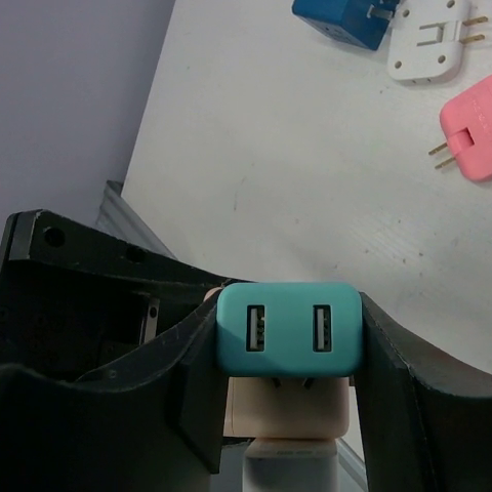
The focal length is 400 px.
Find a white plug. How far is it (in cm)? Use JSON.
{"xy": [429, 36], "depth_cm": 30.2}
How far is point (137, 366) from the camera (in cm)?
7.9
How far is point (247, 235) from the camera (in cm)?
45.8
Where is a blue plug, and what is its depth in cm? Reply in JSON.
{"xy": [357, 23], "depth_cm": 31.7}
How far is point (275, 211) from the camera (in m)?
0.429
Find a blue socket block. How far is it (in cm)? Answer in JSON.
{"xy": [280, 330], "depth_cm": 11.4}
